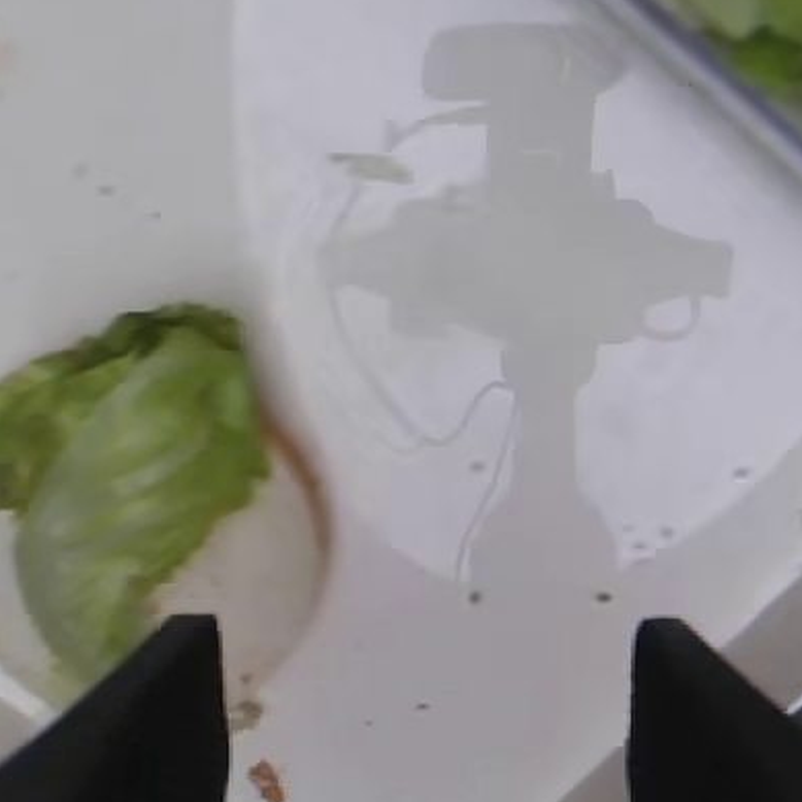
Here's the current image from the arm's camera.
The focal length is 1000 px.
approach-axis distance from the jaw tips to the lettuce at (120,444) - 3 inches
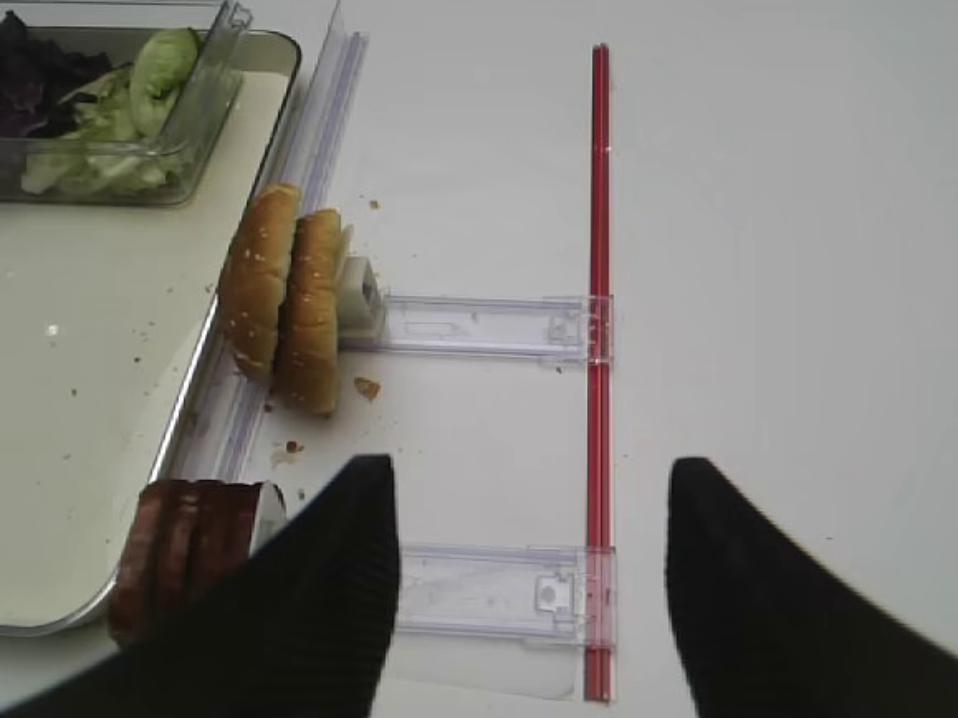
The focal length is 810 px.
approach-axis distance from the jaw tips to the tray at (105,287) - 12 inches
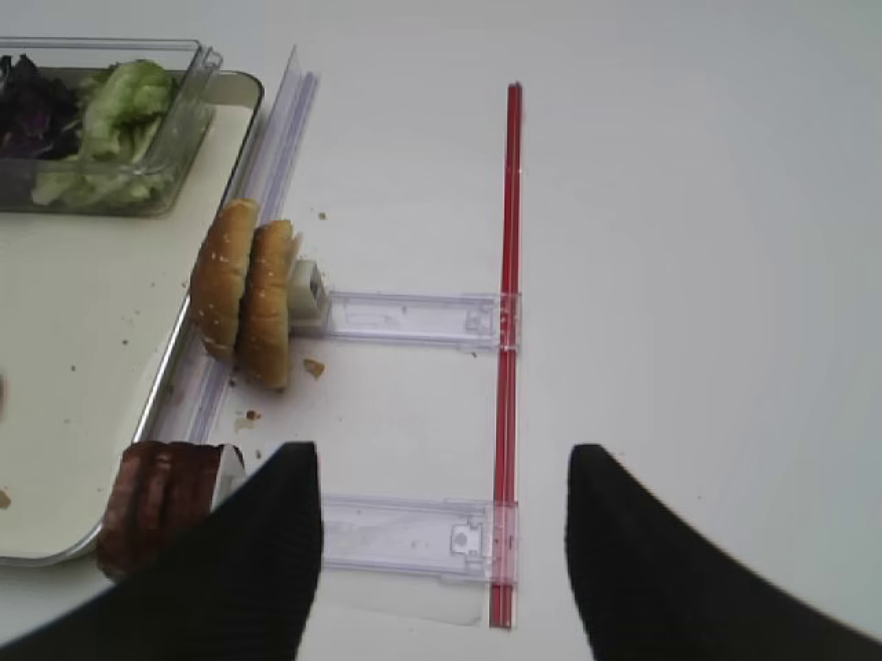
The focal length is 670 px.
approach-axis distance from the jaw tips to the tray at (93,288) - 12 inches
